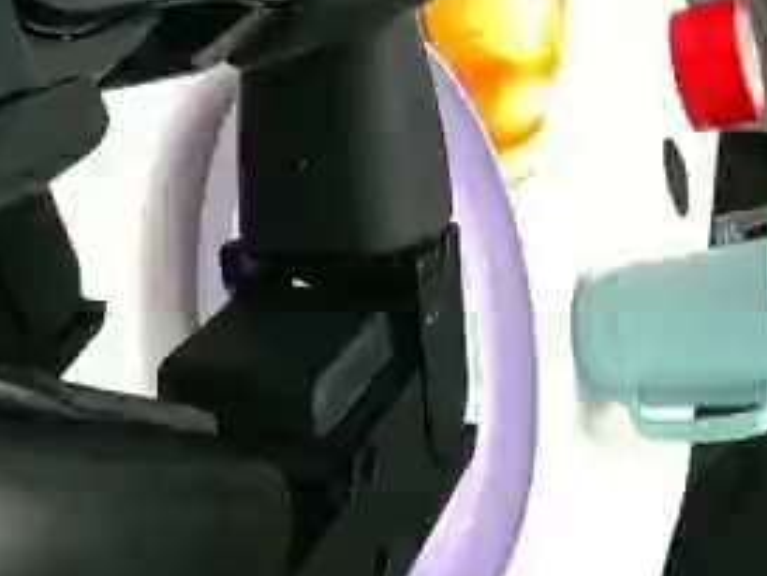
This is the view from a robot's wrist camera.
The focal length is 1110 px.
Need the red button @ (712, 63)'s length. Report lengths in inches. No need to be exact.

About 4 in, I think.

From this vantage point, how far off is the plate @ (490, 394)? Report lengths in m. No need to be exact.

Around 0.41 m.

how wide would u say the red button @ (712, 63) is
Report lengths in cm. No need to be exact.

Close to 6 cm.

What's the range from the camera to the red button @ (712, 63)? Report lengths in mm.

Estimated at 774 mm.

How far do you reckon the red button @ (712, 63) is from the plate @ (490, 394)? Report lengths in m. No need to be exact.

That's roughly 0.46 m.

